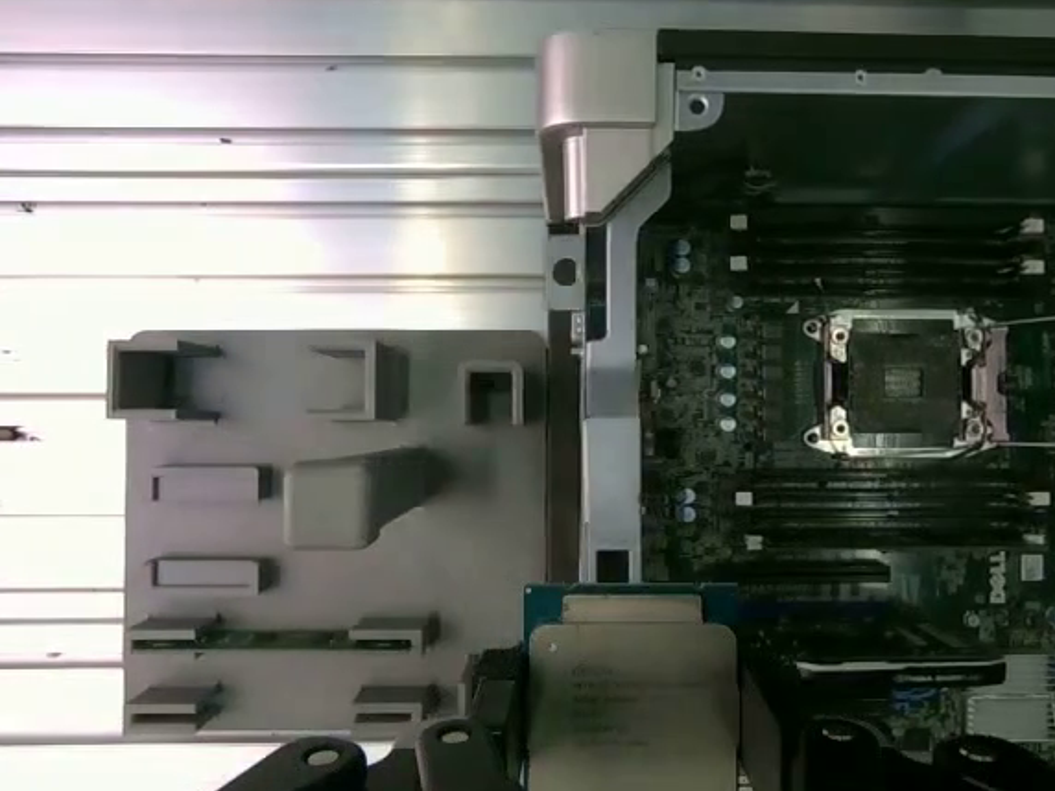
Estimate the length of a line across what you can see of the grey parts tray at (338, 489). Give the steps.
True size ≈ 21.5 cm
Opposite edges: (128, 534), (543, 534)
Apparent size = 543 - 128 = 415 px
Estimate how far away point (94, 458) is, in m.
0.38
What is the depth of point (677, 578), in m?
0.37
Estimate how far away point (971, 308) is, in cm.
37.2
